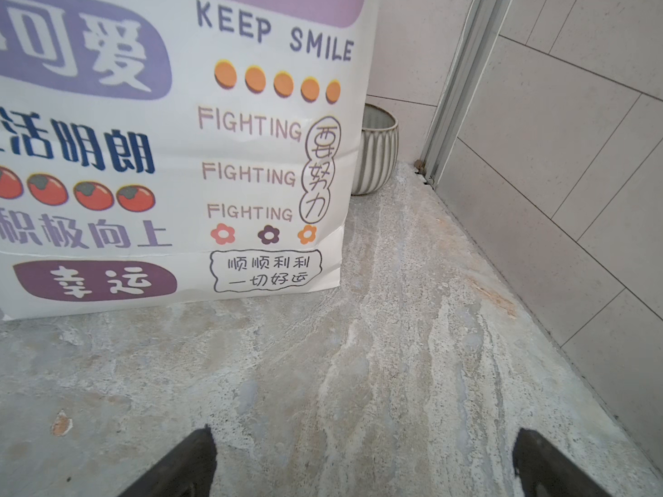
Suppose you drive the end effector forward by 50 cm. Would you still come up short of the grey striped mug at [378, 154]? no
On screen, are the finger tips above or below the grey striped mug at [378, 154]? below
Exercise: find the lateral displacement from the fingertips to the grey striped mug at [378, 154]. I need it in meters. 0.021 to the right
